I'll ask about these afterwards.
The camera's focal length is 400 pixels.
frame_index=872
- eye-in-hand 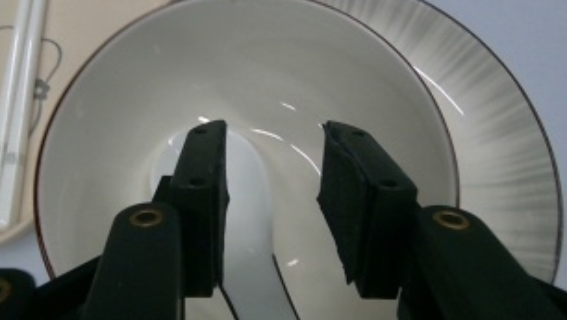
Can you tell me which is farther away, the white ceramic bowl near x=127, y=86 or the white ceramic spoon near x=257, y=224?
The more distant is the white ceramic spoon.
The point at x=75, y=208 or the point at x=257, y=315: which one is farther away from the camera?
The point at x=257, y=315 sits farther back.
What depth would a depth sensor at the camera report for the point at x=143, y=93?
13.5 cm.
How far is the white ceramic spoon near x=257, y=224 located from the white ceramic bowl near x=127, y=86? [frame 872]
Just about 8.0 cm.
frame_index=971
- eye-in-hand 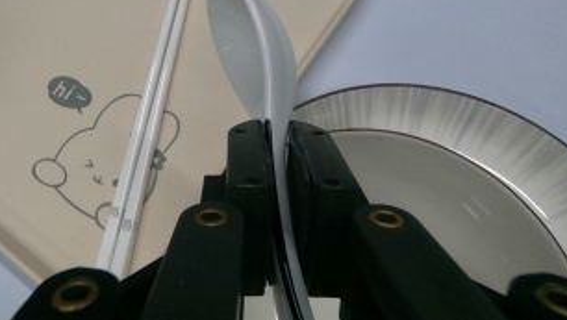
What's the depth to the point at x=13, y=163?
It's 20.9 cm away.
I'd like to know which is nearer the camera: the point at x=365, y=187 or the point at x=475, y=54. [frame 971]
The point at x=365, y=187, by the look of it.
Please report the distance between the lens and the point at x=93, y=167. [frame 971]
I'd estimate 20.9 cm.
